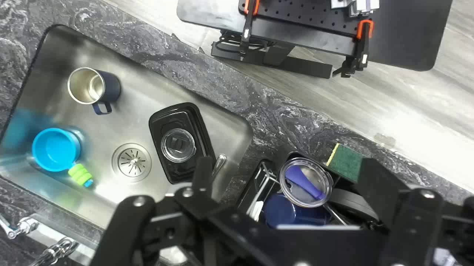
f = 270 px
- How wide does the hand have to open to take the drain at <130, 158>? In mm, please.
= 113
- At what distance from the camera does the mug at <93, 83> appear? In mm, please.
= 743
